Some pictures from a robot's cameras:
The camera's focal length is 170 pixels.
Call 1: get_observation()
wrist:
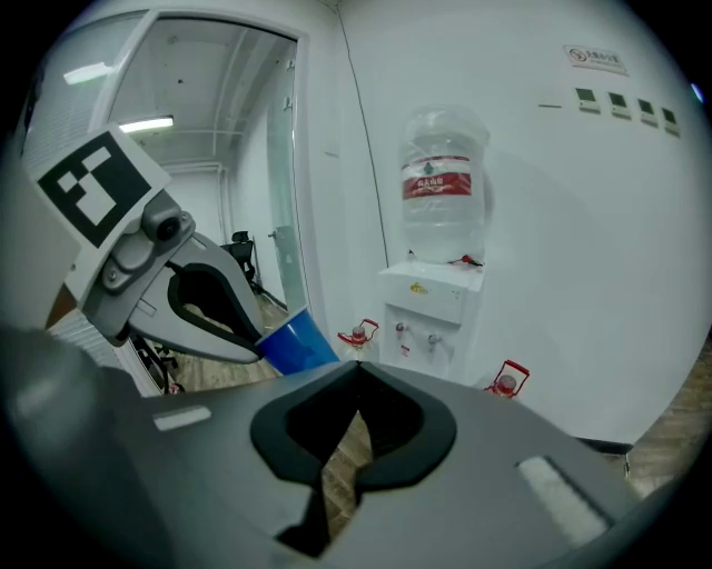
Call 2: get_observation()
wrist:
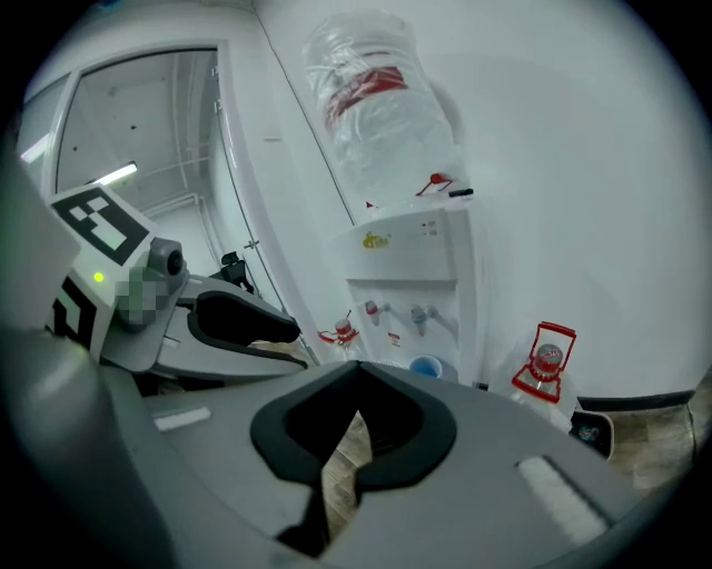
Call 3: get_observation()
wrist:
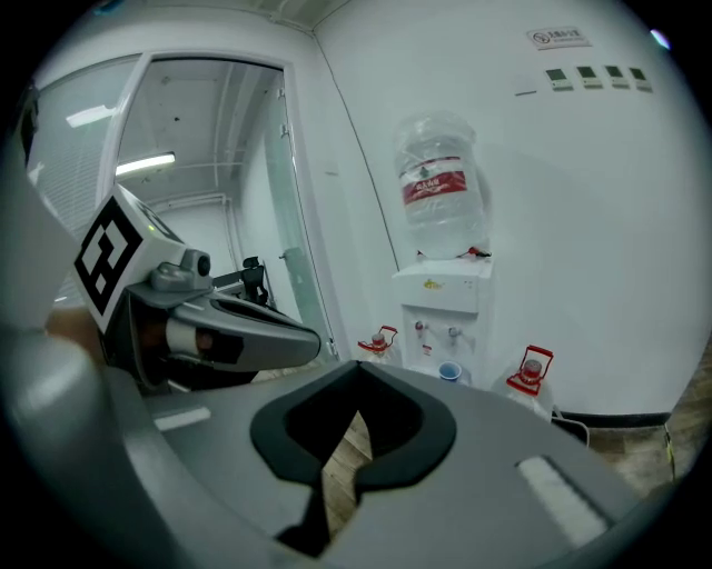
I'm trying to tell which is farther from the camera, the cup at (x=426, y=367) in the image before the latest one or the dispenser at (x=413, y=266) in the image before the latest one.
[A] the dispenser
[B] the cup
[B] the cup
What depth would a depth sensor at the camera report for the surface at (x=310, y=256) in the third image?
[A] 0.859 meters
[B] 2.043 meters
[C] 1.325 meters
[A] 0.859 meters
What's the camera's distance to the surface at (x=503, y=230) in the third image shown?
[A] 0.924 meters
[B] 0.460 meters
[B] 0.460 meters
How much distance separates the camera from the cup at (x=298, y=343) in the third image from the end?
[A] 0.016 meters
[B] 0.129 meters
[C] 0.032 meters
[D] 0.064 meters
[B] 0.129 meters
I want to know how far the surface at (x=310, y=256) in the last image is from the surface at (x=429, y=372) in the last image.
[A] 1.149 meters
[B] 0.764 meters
[B] 0.764 meters
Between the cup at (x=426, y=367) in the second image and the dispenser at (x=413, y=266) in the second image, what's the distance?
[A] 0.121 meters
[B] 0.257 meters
[B] 0.257 meters
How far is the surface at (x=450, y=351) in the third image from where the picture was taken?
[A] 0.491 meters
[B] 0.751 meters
[A] 0.491 meters
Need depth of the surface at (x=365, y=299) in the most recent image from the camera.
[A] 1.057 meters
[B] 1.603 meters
[A] 1.057 meters
